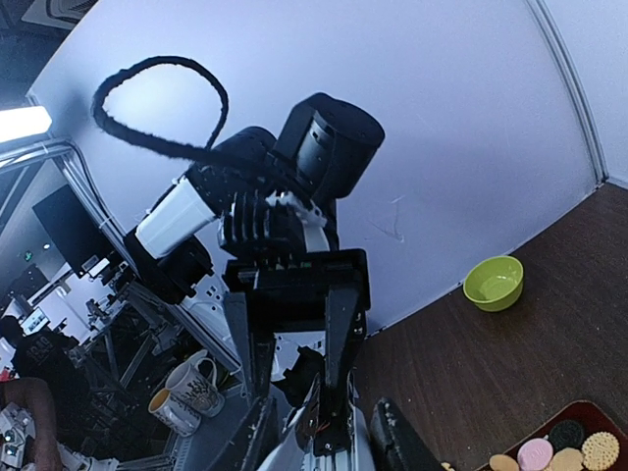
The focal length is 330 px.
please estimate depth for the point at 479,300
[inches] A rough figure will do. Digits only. 21
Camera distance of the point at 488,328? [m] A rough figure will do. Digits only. 0.50
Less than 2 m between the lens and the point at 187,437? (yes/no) yes
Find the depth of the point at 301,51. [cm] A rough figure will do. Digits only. 53
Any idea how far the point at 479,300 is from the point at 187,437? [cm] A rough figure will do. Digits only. 76
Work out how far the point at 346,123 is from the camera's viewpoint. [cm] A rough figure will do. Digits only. 23
